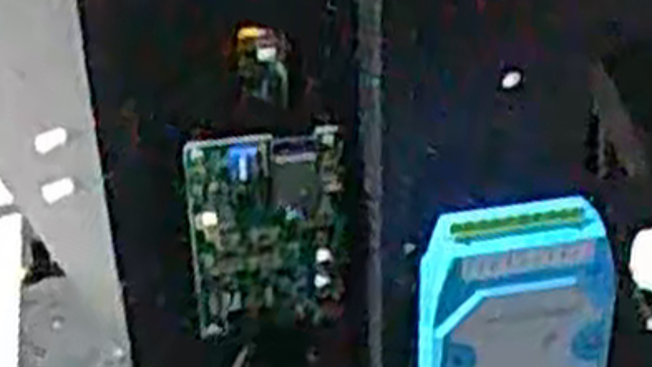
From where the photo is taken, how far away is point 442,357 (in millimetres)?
487

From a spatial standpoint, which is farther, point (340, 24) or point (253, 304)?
point (253, 304)

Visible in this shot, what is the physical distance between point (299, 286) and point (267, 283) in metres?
0.013

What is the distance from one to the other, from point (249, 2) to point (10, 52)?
0.396ft

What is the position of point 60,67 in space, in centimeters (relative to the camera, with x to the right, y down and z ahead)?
(-10.0, -4.4, 50.3)

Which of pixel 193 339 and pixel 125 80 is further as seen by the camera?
pixel 193 339

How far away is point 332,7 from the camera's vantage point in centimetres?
47.3

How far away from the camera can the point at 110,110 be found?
1.621 feet

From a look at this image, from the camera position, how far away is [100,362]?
0.638m

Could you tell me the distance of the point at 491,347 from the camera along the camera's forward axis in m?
0.485

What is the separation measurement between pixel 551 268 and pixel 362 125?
9.0 centimetres

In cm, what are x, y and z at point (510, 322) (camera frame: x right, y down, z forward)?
(6.7, 5.0, 47.9)

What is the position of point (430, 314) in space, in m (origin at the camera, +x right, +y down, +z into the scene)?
(0.037, 0.047, 0.476)

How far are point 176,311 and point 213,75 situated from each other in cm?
10.8

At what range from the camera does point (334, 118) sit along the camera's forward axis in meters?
0.501

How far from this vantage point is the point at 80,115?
0.519 meters

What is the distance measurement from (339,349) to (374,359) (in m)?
0.015

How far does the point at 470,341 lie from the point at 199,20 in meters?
0.153

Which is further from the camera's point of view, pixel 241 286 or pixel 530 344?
pixel 241 286

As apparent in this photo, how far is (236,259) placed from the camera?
1.735 feet

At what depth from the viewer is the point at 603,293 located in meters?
0.477
